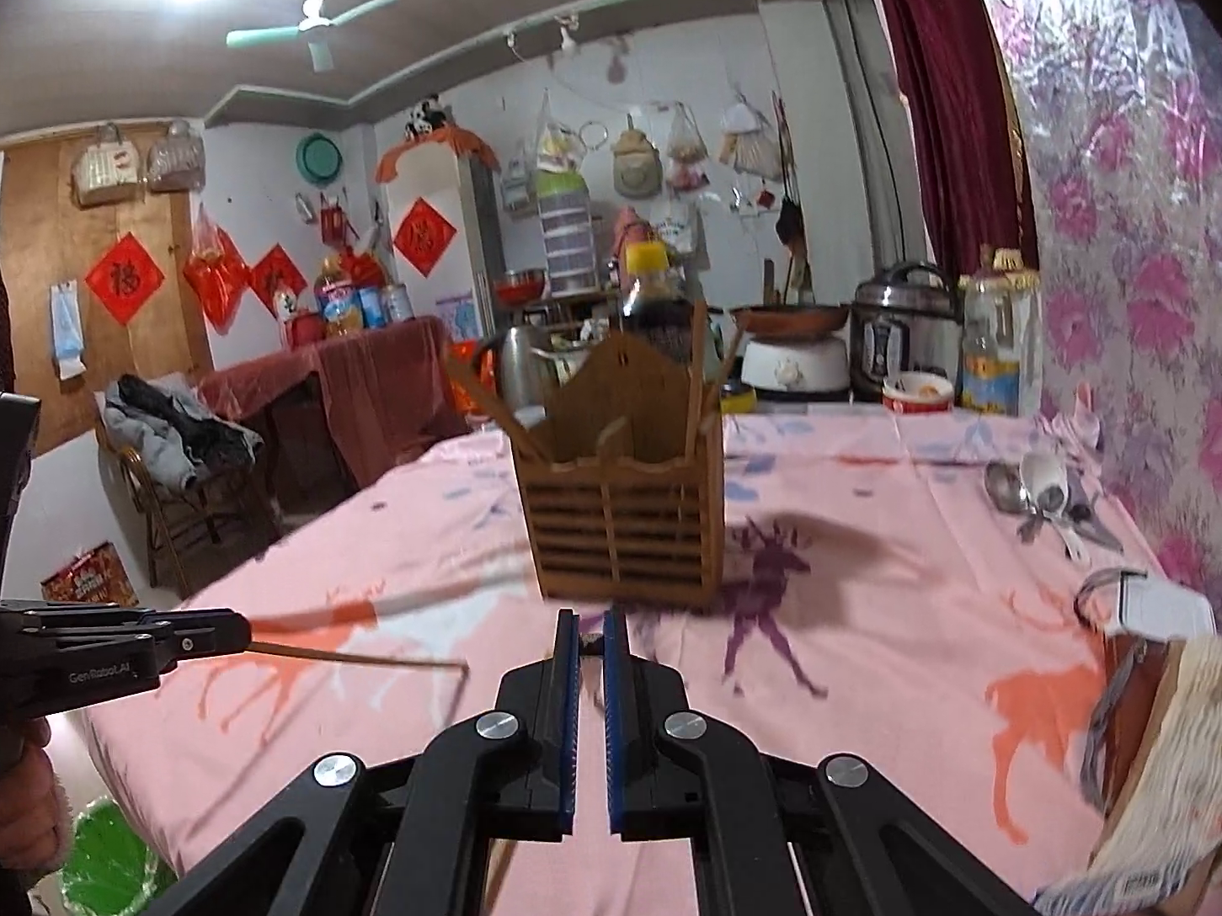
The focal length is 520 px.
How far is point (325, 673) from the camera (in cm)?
34.5
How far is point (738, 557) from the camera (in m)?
0.428
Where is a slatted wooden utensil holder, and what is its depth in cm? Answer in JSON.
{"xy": [622, 503], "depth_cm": 36.3}
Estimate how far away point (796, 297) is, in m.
2.192
